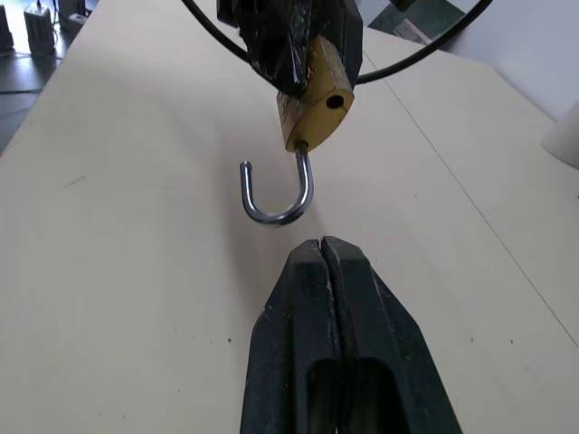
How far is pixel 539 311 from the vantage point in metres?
0.285

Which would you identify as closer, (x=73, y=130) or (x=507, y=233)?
(x=73, y=130)

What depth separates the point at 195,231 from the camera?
223 millimetres

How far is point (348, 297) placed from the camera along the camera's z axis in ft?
0.220

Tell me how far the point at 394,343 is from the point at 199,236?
177 millimetres

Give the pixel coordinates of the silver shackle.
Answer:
(276, 212)

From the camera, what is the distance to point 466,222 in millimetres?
335

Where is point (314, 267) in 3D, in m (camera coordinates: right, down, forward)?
(0.006, 0.011, 0.075)

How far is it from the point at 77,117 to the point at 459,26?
10.31 inches

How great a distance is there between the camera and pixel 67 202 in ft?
0.687

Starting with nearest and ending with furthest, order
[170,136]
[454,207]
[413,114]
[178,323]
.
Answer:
1. [178,323]
2. [170,136]
3. [454,207]
4. [413,114]

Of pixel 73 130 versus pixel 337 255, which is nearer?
pixel 337 255

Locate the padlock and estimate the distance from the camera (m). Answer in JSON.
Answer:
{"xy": [317, 100], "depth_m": 0.108}

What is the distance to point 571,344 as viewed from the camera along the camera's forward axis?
0.271m

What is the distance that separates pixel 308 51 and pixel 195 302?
0.139 metres

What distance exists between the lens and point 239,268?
21.5cm

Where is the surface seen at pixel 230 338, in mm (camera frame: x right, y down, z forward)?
(-30, 65, 185)

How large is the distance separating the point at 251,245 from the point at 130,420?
11.5 cm

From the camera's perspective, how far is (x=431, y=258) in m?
0.282
